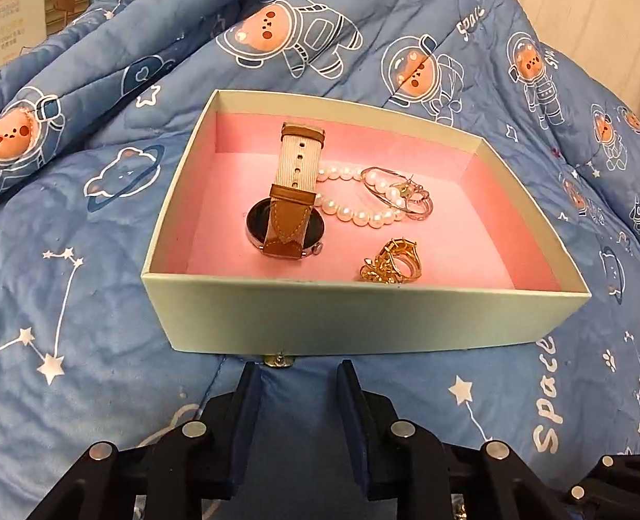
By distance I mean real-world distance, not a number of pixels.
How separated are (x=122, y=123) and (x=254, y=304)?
19.7 cm

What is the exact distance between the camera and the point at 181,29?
0.18 m

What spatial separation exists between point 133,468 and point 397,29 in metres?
0.34

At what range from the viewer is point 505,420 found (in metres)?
0.12

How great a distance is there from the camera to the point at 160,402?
0.10 metres

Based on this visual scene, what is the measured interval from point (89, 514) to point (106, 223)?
145mm

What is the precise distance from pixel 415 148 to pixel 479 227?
75mm

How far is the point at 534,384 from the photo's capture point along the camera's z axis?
136 millimetres

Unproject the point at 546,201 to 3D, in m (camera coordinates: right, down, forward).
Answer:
(0.263, -0.074, 0.297)

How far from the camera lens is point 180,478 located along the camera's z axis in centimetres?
5.1

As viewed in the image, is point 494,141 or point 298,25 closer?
point 298,25

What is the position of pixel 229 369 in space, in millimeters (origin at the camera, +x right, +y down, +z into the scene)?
(-35, 42, 114)

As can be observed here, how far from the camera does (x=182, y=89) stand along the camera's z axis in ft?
0.64

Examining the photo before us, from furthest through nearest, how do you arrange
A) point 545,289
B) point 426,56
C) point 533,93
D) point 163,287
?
point 533,93
point 426,56
point 545,289
point 163,287

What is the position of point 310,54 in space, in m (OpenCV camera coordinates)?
(-0.005, -0.167, 0.219)

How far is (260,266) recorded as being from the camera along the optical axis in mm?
150

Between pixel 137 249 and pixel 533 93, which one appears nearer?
pixel 137 249

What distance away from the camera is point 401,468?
6.3cm

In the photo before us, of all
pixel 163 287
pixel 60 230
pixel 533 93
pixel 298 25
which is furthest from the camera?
pixel 533 93

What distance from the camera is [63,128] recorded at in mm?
146

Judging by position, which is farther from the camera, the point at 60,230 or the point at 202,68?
the point at 202,68

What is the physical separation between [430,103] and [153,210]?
0.26m

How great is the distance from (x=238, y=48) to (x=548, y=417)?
0.31m
